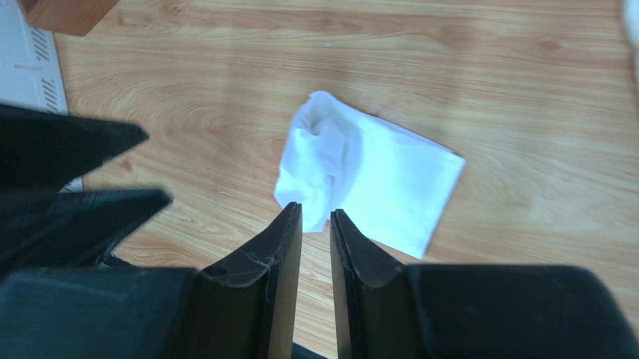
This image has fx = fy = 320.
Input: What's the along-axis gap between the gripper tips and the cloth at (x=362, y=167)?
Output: 71 mm.
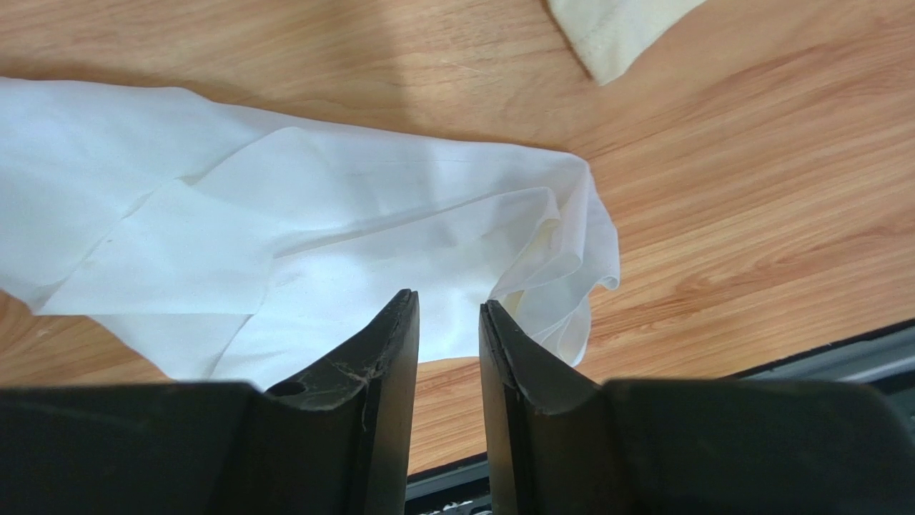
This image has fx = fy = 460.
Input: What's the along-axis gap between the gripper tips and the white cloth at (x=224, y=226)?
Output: 20 mm.
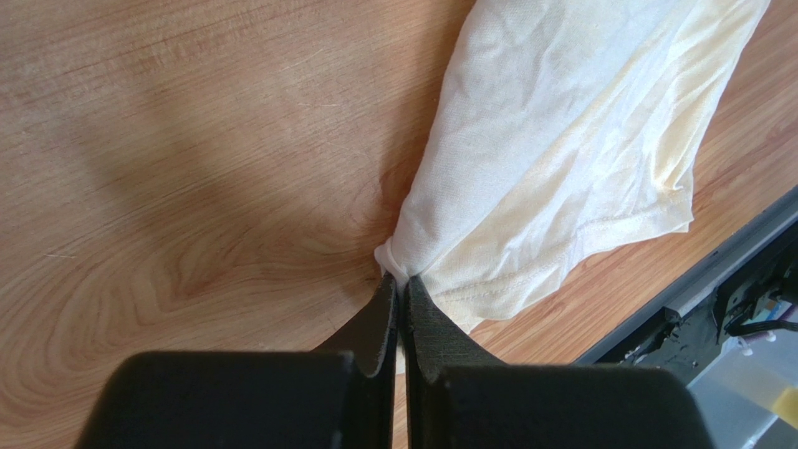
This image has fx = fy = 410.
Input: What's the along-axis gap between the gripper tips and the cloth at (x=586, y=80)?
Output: 63 mm.
